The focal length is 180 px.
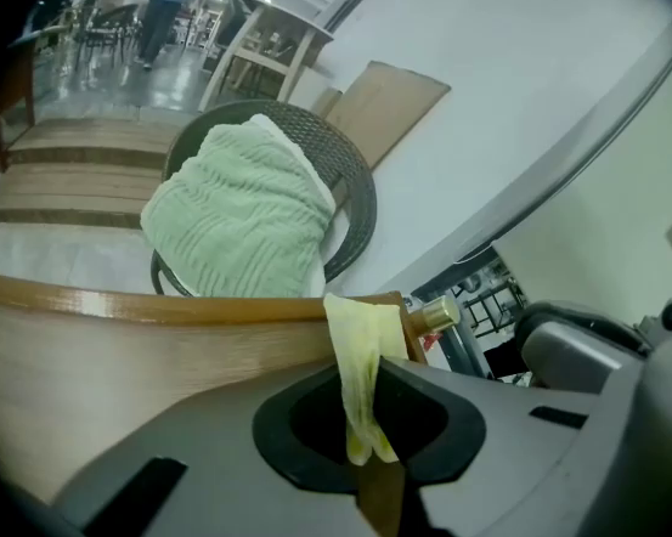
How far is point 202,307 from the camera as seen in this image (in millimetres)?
75

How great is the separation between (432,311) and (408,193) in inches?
16.88

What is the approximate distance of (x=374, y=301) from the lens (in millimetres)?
137

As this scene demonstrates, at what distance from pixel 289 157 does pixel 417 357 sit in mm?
487

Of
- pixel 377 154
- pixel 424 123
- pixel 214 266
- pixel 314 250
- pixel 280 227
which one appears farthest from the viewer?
pixel 377 154

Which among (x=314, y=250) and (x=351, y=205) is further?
(x=351, y=205)

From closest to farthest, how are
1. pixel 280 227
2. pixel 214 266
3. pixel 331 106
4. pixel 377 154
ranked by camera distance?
pixel 214 266 < pixel 280 227 < pixel 377 154 < pixel 331 106

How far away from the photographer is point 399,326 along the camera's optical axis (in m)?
0.12

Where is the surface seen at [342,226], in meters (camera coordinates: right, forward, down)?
(0.020, 0.628, -0.146)

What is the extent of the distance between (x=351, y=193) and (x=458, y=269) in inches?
18.03

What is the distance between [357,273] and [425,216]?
0.941 feet

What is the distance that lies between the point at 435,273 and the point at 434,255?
0.585ft

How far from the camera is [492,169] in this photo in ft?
0.90

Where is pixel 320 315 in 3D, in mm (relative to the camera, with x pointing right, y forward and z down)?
(-10, 109, 28)

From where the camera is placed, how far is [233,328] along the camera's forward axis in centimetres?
8.7

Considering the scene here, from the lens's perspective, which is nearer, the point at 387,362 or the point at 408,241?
the point at 387,362

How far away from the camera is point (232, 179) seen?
1.037 ft

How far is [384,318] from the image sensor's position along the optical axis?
4.56 inches

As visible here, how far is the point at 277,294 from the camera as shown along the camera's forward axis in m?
0.28

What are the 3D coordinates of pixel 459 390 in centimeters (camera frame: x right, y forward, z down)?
(4.6, 5.2, 4.7)

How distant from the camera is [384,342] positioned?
10.9cm

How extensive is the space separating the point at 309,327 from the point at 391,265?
0.42 m

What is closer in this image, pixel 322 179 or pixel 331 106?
pixel 322 179
